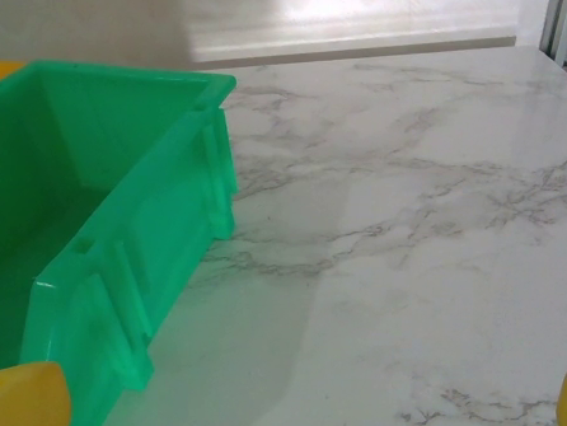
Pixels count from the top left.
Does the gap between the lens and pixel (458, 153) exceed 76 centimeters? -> No.
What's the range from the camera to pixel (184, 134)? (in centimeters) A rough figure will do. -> In this image, the depth of pixel (184, 134) is roughly 21 centimeters.
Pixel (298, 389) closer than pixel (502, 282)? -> Yes.
